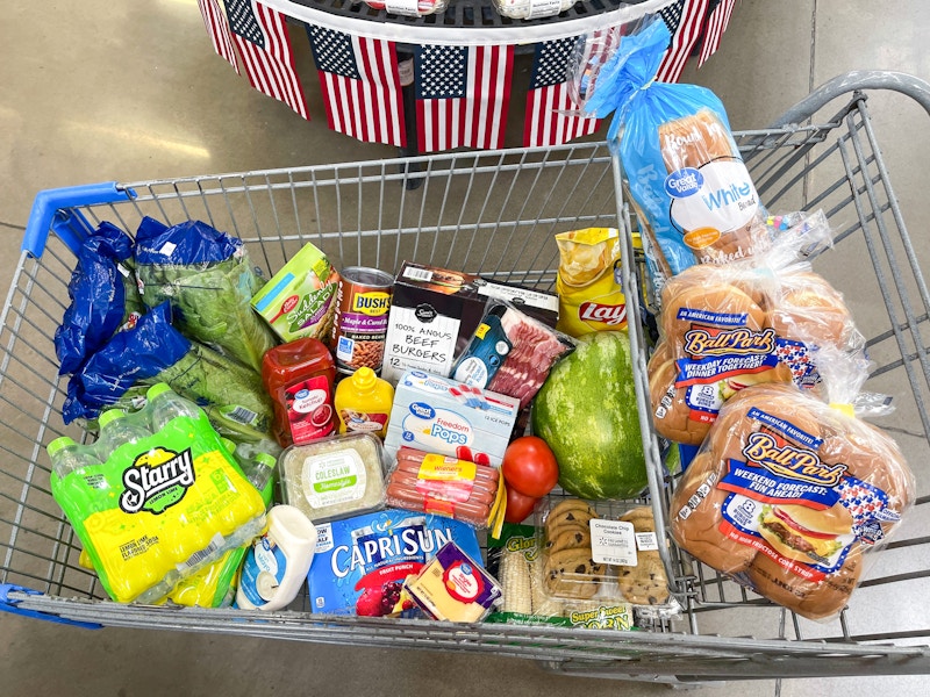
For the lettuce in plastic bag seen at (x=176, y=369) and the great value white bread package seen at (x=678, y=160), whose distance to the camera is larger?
the lettuce in plastic bag
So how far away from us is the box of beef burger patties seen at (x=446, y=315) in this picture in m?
1.22 meters
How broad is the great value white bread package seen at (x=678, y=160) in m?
0.13 meters
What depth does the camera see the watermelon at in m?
1.21 meters
